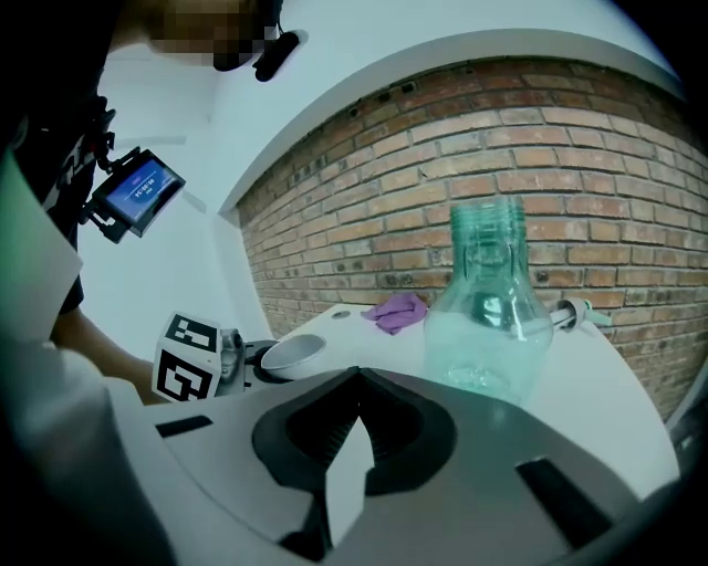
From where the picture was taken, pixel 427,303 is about 477 mm away.
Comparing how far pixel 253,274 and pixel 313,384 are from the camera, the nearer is pixel 313,384.
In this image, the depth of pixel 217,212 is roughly 888 mm.
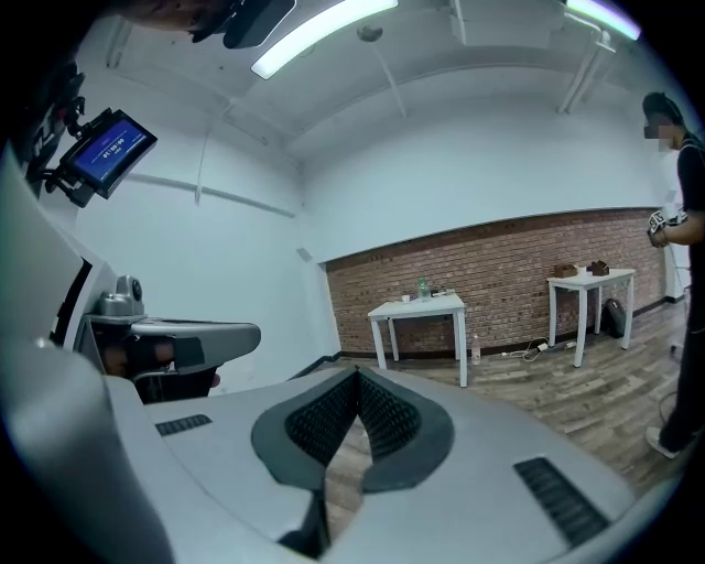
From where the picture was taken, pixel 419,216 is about 1708 mm away.
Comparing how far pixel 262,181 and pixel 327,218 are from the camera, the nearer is pixel 262,181.
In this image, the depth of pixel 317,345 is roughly 2248 mm.
